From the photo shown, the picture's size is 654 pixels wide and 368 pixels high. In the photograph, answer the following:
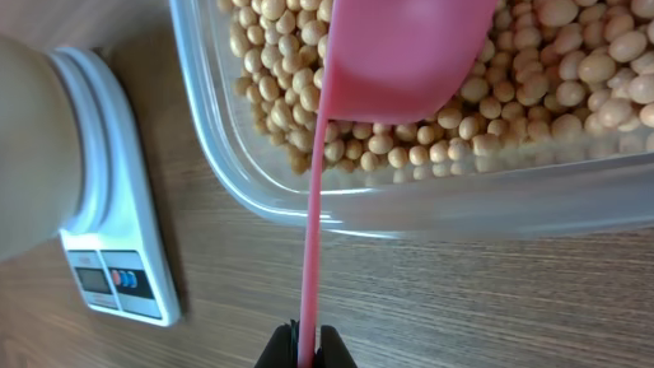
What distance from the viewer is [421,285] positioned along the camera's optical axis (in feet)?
0.57

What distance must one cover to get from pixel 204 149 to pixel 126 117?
0.599 ft

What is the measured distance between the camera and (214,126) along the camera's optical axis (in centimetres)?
13.0

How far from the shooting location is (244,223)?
0.24 metres

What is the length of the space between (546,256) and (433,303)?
49mm

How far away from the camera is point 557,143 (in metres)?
0.11

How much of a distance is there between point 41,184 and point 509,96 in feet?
0.84

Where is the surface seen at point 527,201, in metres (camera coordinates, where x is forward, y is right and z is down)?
(0.085, 0.040, 0.004)

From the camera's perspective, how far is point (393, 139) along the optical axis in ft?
0.43

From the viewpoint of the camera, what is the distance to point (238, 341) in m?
0.26

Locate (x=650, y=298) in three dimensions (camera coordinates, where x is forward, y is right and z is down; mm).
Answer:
(128, 98, 35)

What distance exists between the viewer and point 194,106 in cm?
13.1

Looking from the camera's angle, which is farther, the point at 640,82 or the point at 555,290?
the point at 555,290

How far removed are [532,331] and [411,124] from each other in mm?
90

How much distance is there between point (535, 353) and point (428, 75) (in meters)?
0.11

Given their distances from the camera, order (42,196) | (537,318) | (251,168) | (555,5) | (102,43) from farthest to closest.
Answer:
(102,43) > (42,196) > (537,318) > (251,168) > (555,5)

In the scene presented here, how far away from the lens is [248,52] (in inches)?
5.27

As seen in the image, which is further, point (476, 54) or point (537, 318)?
point (537, 318)

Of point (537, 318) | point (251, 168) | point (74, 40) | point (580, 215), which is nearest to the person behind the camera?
point (580, 215)

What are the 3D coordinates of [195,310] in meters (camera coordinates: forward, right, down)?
(0.288, -0.094, 0.090)

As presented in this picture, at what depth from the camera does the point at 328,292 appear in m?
0.21

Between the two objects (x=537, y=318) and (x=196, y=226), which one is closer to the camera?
(x=537, y=318)

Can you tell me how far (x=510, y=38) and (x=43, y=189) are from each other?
0.26 m
